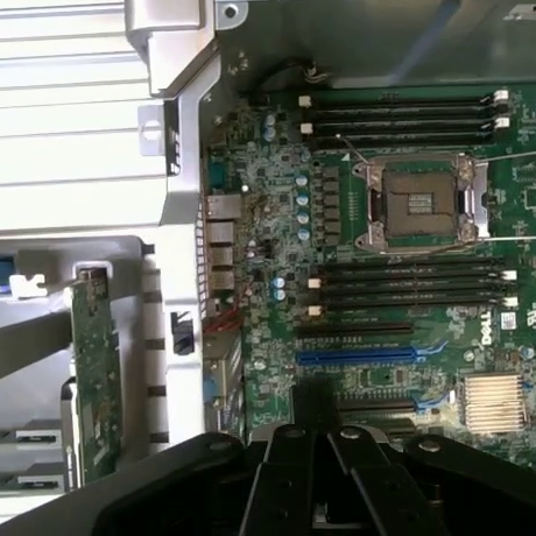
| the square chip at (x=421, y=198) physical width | 55 mm |
